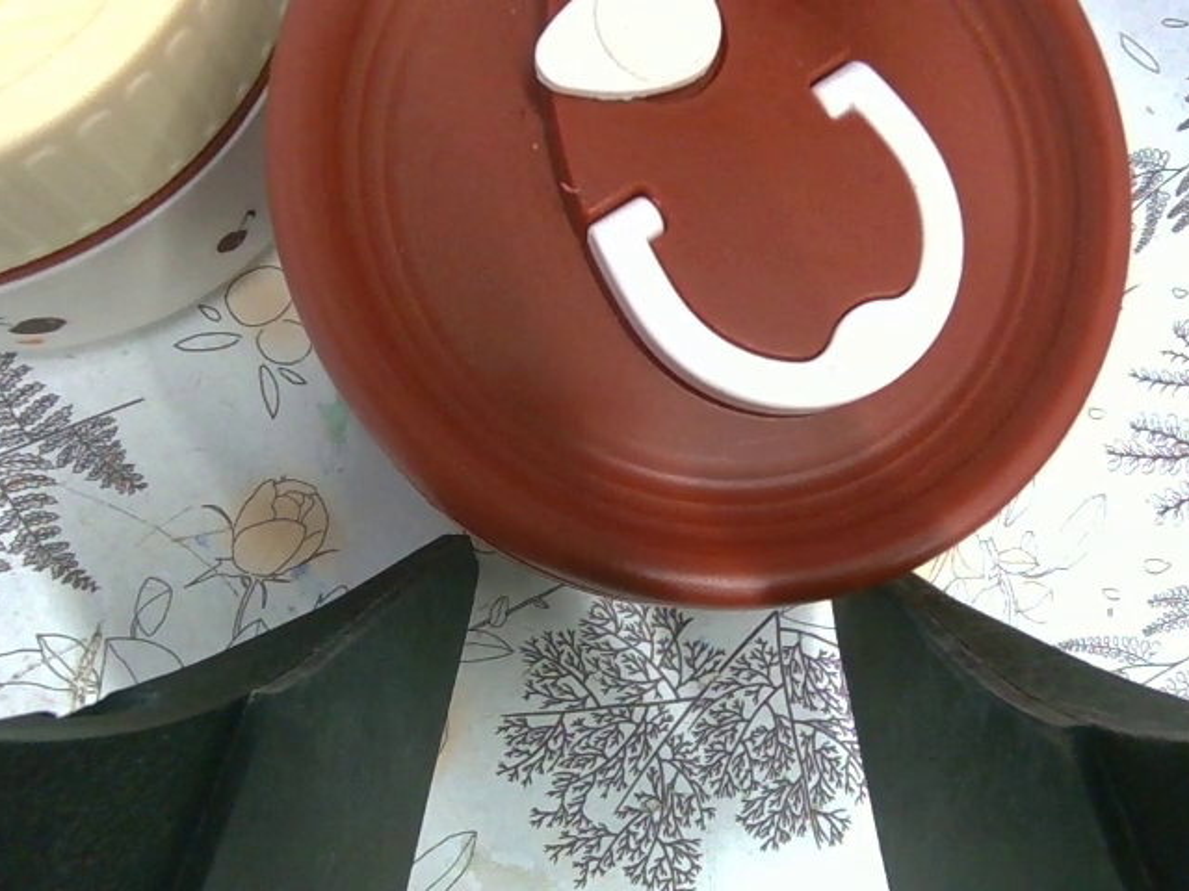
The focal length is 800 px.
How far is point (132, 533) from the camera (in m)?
0.142
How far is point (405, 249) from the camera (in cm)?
9.3
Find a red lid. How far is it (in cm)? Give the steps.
Location: (708, 316)
Endpoints: (298, 303), (1119, 303)
Size in pixels = 1119 - 298 = 821 px
Actual size ≈ 10.3 cm
Distance from the camera = focal length × actual size / size in pixels = 800 × 10.3 / 821 = 10.0 cm
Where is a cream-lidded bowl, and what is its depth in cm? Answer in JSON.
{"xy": [73, 205], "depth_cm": 9.7}
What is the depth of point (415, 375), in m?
0.092
